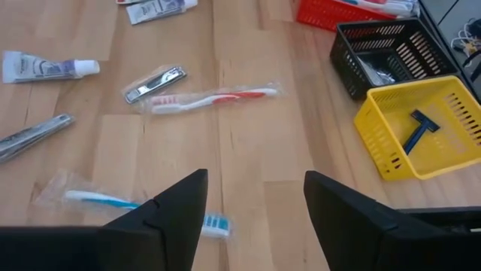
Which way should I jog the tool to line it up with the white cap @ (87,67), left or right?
Left.
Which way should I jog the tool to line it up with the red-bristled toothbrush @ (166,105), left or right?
Left.
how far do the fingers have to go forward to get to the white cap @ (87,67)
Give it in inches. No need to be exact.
8 in.
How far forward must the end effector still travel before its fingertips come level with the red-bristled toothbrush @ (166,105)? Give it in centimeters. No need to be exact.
18 cm.
